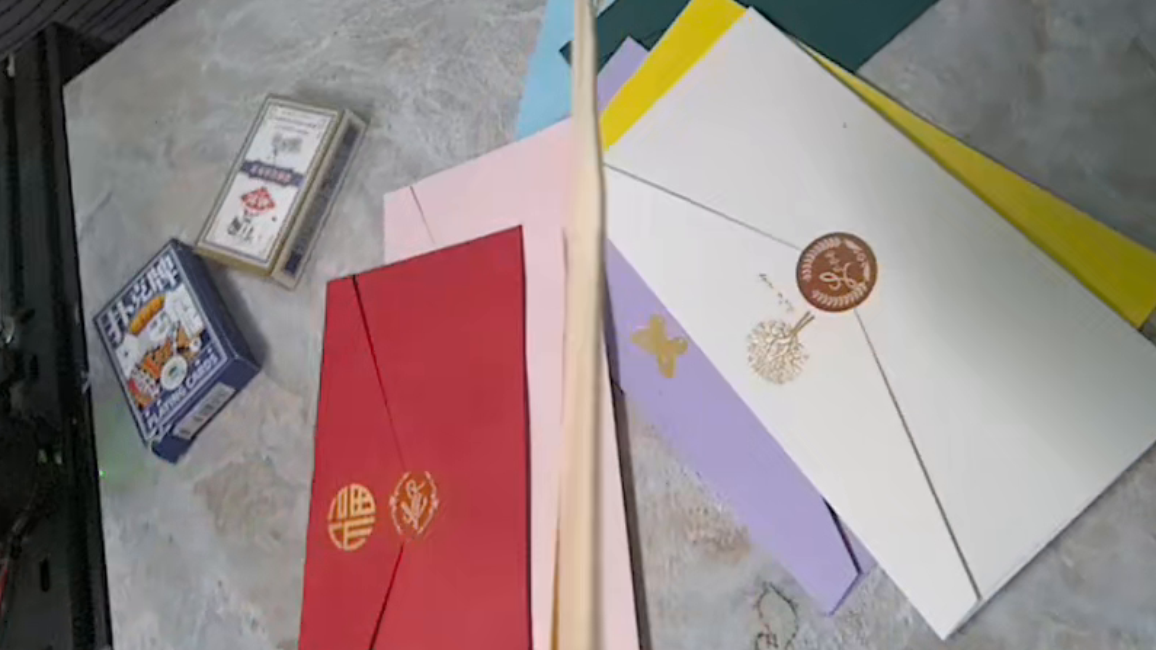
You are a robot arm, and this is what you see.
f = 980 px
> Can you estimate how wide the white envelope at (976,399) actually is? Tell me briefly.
roughly 10.8 cm
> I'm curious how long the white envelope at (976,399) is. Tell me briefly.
23.2 cm end to end.
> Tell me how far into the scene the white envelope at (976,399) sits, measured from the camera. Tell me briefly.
Roughly 33.2 cm.
